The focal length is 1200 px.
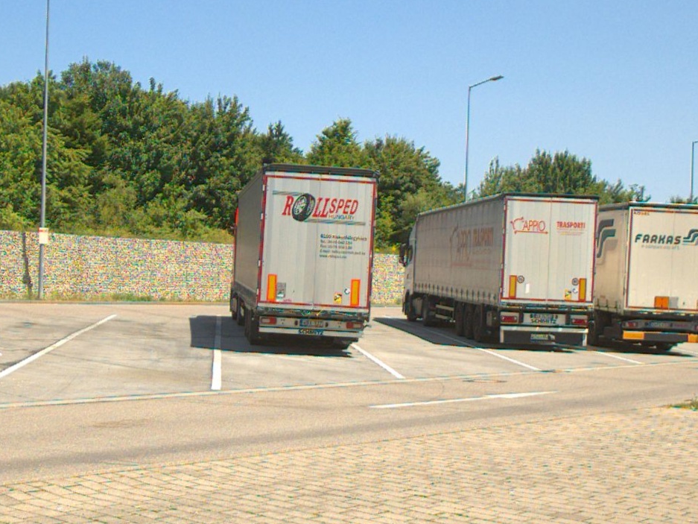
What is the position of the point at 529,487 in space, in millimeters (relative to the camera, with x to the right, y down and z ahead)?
(1342, 1607, 9121)

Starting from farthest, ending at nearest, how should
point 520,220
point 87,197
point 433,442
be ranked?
point 87,197 → point 520,220 → point 433,442

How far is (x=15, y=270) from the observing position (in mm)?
46738

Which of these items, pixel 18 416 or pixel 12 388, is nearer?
pixel 18 416

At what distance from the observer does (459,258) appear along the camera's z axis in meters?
38.2

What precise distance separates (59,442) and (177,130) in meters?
48.8

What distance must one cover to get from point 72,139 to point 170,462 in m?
45.8

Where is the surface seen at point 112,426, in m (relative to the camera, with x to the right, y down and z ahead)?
(-2.60, 1.73, 13.06)

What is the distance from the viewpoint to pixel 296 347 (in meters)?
28.7

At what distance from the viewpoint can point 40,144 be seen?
5067cm

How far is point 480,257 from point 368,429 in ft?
72.6

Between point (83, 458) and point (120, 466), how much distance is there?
0.43 meters

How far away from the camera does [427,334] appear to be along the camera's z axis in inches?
1458

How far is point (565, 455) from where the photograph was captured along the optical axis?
35.3ft

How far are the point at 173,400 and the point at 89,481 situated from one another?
831 centimetres

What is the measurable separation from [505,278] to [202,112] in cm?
3149

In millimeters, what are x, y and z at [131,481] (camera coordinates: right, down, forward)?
(-1541, 1483, 8403)

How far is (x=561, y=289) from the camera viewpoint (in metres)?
32.8

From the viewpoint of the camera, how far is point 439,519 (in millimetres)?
7709

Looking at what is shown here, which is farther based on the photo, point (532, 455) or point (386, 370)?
point (386, 370)

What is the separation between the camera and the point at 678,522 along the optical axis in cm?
797

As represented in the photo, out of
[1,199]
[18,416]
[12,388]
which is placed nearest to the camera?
[18,416]

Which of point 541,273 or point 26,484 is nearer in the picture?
point 26,484
